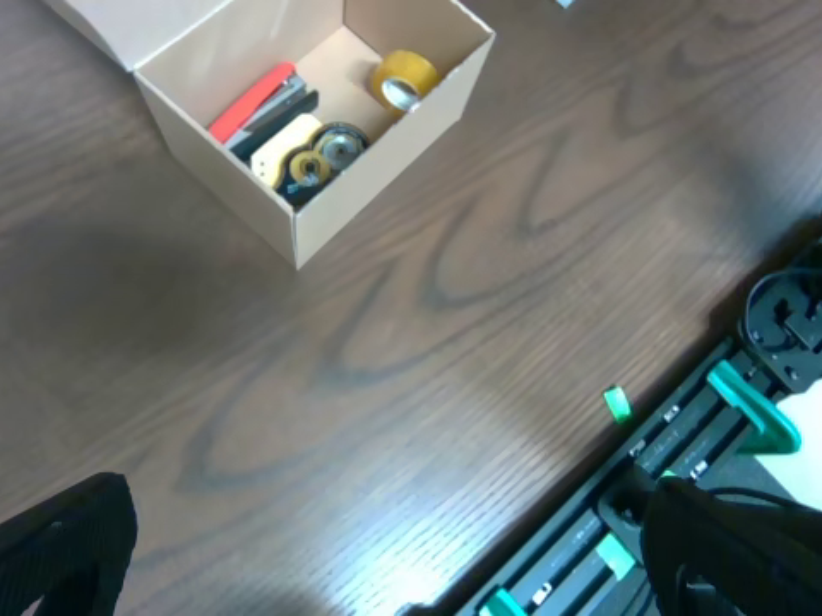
(1) Is the yellow tape roll at pixel column 405, row 76 less than 0.7 metres away from the gripper tips or not?
Solution: Yes
